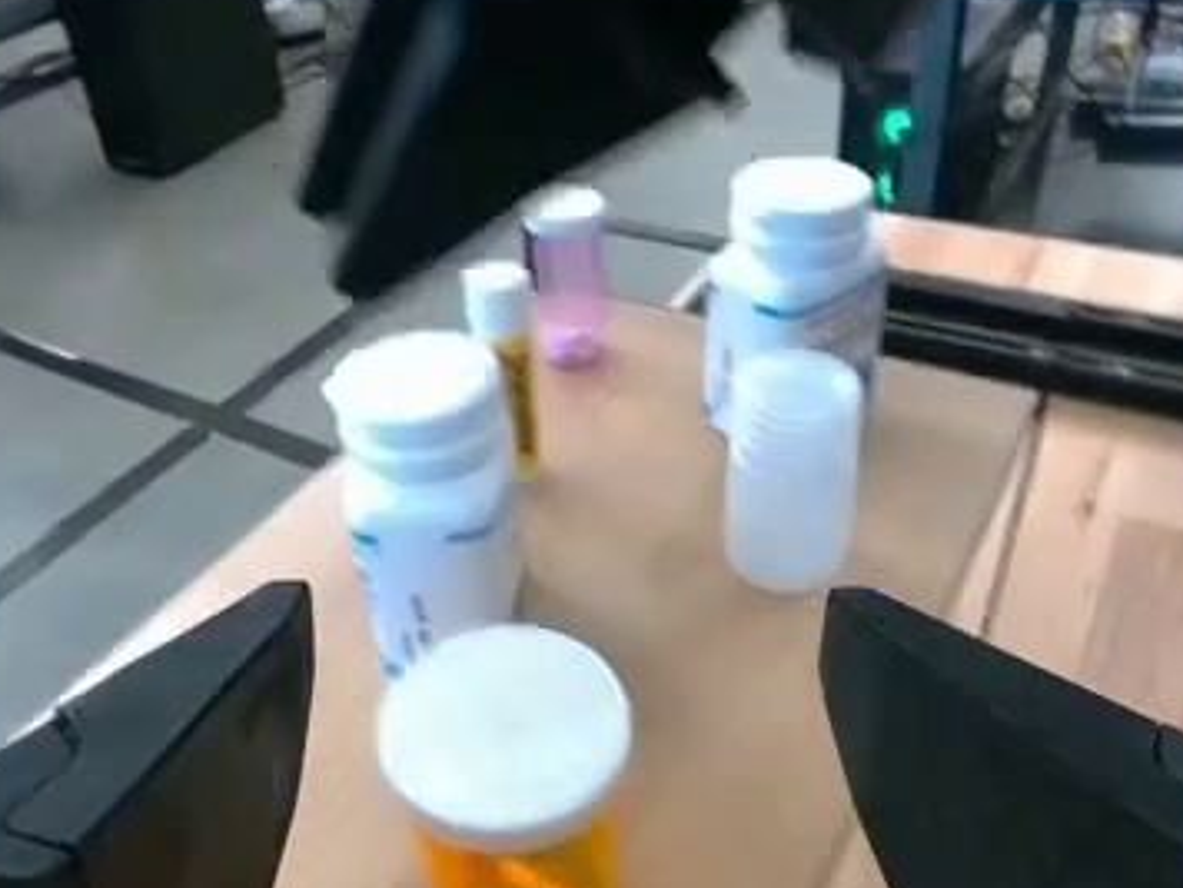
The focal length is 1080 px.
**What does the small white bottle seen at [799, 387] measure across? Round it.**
Close to 3 centimeters.

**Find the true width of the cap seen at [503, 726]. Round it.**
Somewhere near 4 centimeters.

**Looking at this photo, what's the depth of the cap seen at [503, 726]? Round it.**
That's 19 centimeters.

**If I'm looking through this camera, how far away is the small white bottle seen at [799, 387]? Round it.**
Looks like 27 centimeters.

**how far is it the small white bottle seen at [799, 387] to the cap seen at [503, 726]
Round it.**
Estimated: 13 centimeters.

